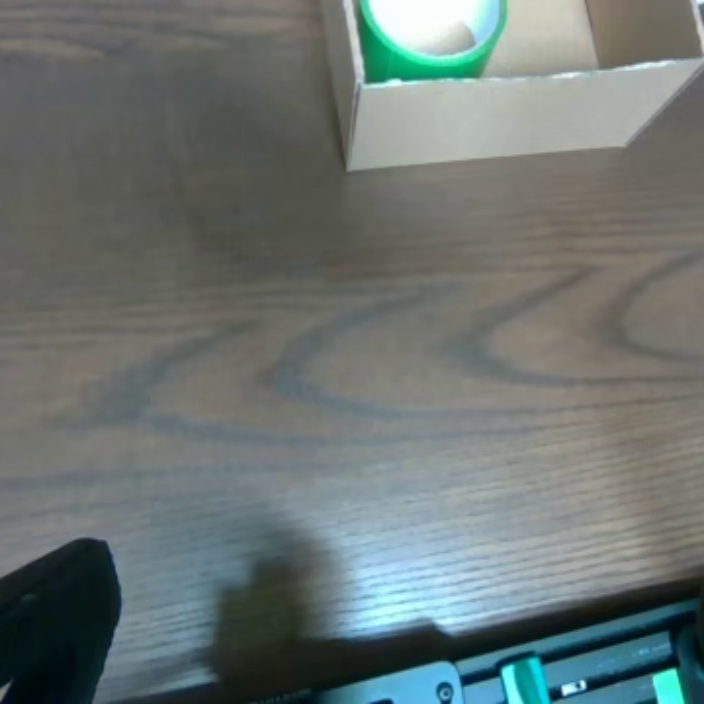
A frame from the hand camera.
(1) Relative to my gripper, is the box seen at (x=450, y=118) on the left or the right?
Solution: Right
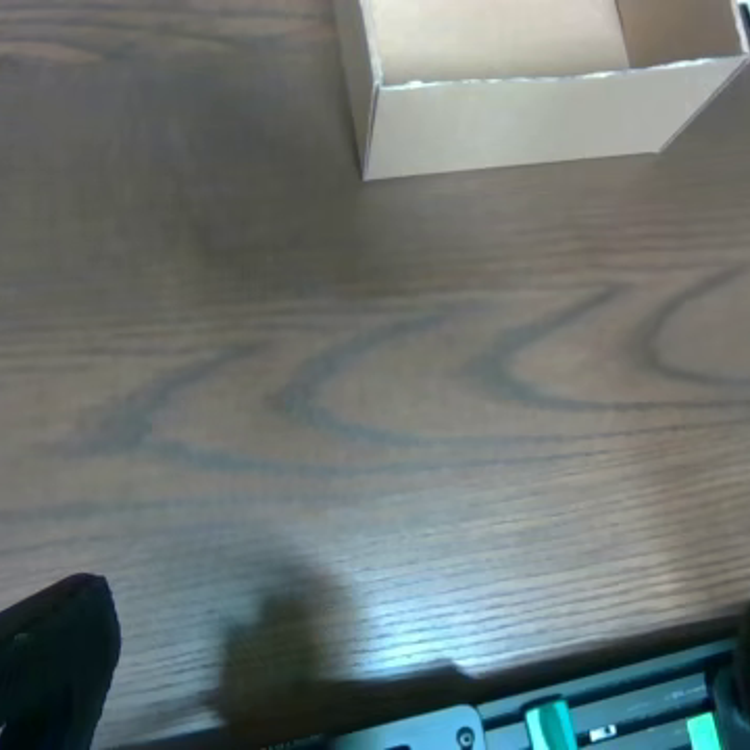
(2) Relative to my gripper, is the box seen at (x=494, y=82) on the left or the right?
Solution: Right
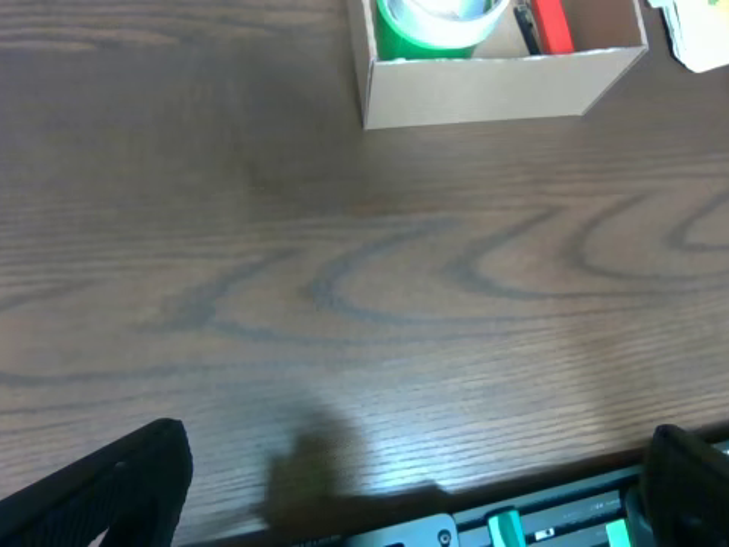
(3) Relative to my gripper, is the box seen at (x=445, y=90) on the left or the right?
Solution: Right
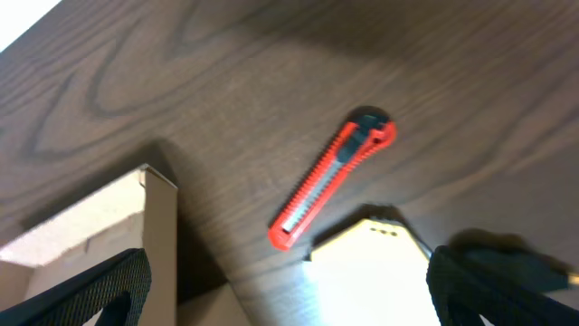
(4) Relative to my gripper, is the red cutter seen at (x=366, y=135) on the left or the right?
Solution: Right
